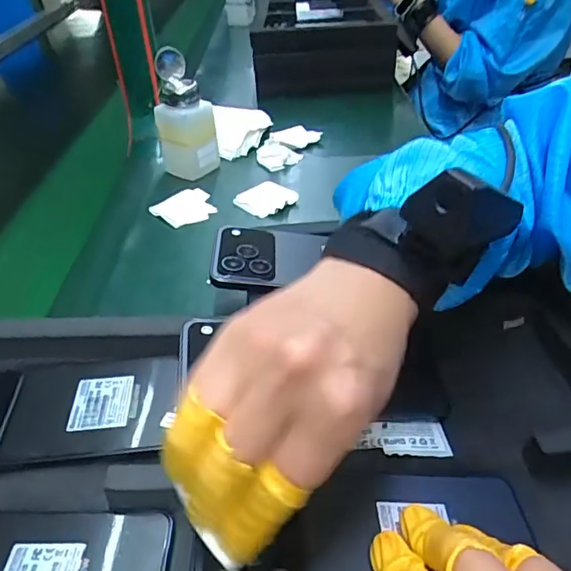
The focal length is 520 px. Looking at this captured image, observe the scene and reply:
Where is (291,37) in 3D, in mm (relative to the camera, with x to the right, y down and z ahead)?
(9, -374, 790)

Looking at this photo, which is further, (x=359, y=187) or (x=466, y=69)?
(x=466, y=69)

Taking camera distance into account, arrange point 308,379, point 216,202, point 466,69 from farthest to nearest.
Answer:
point 466,69 > point 216,202 > point 308,379

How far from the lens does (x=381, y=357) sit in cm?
20.8

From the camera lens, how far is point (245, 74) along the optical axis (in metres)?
1.077

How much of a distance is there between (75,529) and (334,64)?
0.752m

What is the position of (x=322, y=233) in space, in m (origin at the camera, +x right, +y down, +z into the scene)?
(0.032, -0.044, 0.450)

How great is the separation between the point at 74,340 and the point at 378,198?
0.227 m

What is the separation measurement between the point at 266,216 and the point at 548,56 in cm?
65.8

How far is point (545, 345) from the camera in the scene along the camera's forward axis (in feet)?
1.154

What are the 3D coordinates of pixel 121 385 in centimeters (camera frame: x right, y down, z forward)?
(-10.7, 6.5, 34.1)

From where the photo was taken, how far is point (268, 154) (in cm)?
62.3

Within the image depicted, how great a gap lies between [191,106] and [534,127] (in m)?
0.366

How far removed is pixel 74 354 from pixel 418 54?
932 millimetres

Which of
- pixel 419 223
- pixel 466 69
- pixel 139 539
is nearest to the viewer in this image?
pixel 419 223

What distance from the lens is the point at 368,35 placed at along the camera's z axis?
779 millimetres

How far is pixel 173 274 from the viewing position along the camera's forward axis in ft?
1.523

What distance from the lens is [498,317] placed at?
0.377m

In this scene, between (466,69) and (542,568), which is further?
(466,69)

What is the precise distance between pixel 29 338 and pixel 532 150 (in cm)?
35.0

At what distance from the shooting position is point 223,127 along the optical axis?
734 mm

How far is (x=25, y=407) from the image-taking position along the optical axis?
328 mm

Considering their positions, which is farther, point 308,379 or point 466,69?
point 466,69
